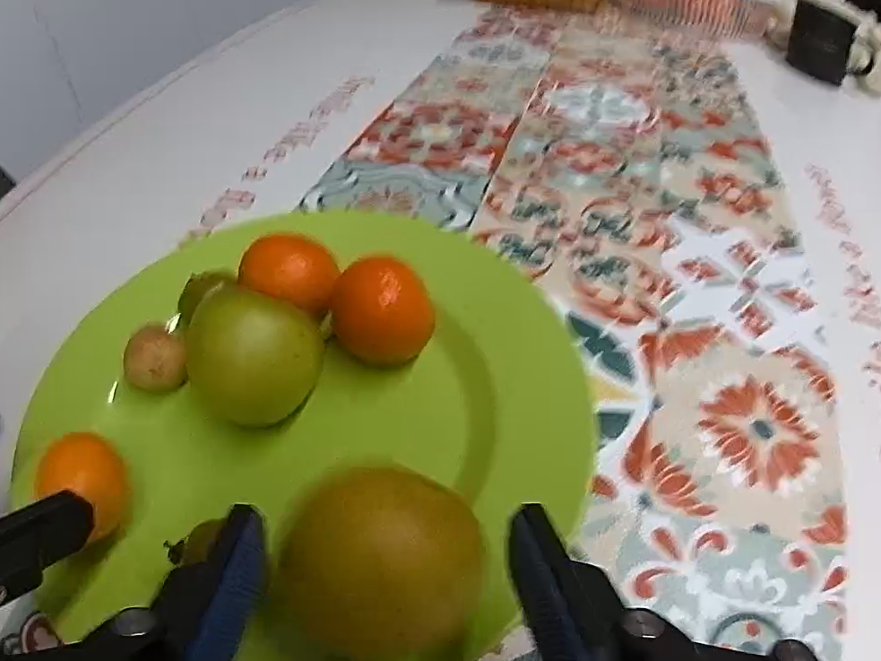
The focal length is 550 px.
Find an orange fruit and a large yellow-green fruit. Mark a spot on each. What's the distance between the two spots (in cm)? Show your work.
Orange fruit: at (380, 302), depth ~ 18.9 cm
Large yellow-green fruit: at (380, 565), depth ~ 9.6 cm
Gap across the image ~ 5.8 cm
Depth gap = 18.9 - 9.6 = 9.3 cm
Total distance = sqrt(gap across the image**2 + depth gap**2) = sqrt(5.8**2 + 9.3**2) = 11.0 cm
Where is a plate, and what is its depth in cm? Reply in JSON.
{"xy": [490, 412], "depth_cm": 18.8}
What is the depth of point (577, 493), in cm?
15.4
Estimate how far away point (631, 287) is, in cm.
23.7
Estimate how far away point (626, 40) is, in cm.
47.8
